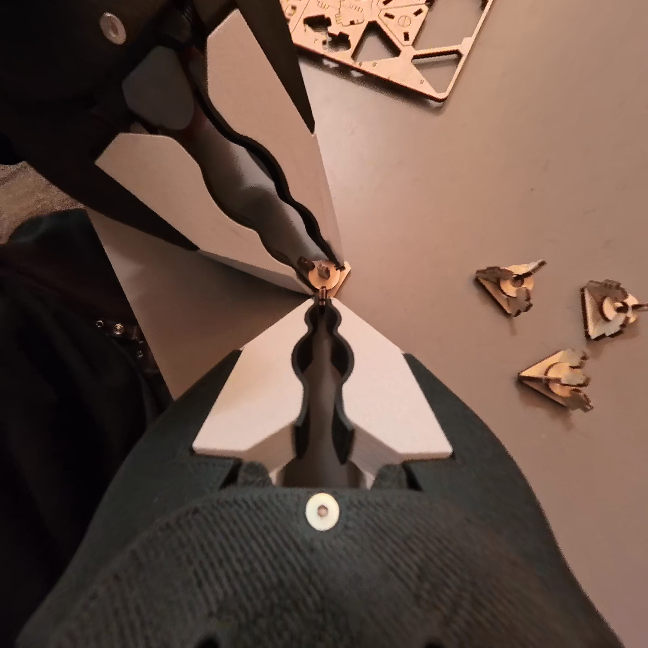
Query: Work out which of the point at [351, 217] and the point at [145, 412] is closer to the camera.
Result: That's the point at [351, 217].
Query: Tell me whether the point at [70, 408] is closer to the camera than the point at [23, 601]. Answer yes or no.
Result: No.
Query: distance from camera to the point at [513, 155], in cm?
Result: Approximately 16.1cm.
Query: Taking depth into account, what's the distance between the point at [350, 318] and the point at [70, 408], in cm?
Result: Best guess: 21.3cm.
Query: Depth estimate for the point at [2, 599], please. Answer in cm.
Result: Roughly 13.3cm.
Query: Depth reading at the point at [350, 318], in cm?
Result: The depth is 11.3cm.
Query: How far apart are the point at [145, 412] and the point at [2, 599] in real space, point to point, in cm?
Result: It comes to 11.7cm.
